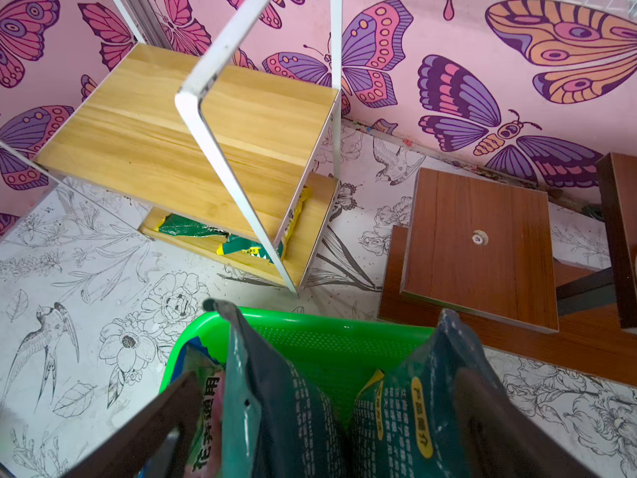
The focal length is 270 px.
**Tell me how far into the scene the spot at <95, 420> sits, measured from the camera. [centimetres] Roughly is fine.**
39 centimetres from the camera.

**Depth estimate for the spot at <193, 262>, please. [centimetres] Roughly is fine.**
Around 48 centimetres.

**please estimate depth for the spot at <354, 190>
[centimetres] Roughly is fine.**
Around 51 centimetres.

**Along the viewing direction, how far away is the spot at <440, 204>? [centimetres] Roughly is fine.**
Roughly 31 centimetres.

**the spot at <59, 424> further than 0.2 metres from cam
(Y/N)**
Y

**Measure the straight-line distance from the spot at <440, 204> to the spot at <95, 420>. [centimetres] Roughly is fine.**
approx 54 centimetres

